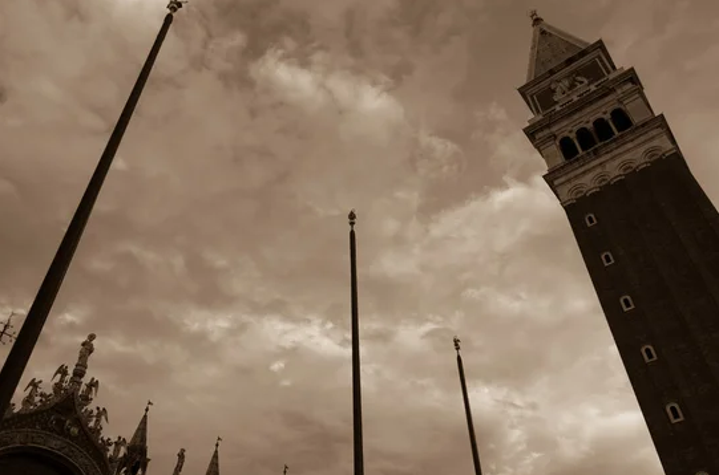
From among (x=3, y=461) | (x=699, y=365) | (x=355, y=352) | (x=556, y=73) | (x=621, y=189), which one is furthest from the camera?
(x=556, y=73)

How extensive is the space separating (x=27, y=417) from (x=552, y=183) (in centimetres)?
4346

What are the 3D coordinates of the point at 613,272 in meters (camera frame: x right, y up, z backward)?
(19.23, -2.67, -43.15)

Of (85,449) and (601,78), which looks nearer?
(85,449)

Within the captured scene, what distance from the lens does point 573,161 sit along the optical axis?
50.1m

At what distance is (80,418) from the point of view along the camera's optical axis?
100 feet

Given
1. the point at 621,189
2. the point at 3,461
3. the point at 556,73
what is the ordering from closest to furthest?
1. the point at 3,461
2. the point at 621,189
3. the point at 556,73

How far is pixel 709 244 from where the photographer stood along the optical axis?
39433 millimetres

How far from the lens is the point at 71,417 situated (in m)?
30.5

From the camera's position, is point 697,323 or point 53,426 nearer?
point 53,426

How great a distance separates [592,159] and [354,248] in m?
35.1

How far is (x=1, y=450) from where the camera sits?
27475mm

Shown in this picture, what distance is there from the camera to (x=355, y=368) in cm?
1860

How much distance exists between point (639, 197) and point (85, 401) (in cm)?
4174

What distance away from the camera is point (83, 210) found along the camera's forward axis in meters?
10.7

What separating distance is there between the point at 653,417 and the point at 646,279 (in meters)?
10.1

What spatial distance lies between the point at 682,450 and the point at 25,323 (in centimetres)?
3668

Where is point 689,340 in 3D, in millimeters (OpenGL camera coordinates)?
(21302, -6659, -36914)

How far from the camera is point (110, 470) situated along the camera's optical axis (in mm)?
30730

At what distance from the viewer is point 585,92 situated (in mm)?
52951

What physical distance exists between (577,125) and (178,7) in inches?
1752

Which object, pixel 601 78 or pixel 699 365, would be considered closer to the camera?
pixel 699 365

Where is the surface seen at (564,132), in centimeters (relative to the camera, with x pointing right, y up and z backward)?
(1898, 981, -5273)
